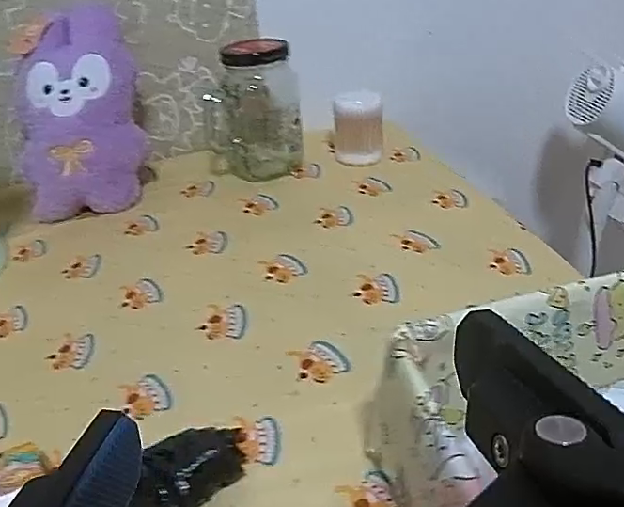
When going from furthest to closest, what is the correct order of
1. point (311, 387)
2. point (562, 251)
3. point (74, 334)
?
point (562, 251)
point (74, 334)
point (311, 387)

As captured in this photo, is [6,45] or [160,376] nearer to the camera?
[160,376]

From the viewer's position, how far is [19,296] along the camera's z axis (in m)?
0.459

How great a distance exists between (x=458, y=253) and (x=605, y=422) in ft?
1.361

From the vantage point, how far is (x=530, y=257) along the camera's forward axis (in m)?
0.465

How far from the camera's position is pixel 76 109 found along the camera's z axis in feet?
1.738

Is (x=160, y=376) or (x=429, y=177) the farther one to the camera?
(x=429, y=177)

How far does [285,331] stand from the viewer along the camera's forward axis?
407 millimetres

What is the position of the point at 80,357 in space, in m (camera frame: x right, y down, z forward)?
(-0.169, 0.075, 0.393)

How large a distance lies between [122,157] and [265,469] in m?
0.373

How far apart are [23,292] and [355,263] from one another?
292mm

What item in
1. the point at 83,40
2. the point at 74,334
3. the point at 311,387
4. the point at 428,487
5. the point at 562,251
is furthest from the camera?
the point at 562,251

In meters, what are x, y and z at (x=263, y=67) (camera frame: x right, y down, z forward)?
(-0.049, -0.185, 0.555)

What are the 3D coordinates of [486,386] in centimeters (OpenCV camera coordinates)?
(2.9, 2.2, 9.2)

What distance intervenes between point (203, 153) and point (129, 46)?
0.522 feet

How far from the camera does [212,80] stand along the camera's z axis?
65.9 cm

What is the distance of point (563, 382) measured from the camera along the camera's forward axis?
8.2 centimetres

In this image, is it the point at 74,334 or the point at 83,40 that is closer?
the point at 74,334

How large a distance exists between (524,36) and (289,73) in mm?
391

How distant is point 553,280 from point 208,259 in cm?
28.8

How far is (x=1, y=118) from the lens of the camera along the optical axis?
0.594m

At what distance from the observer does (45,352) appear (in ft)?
1.311

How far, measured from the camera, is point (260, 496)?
11.51 inches
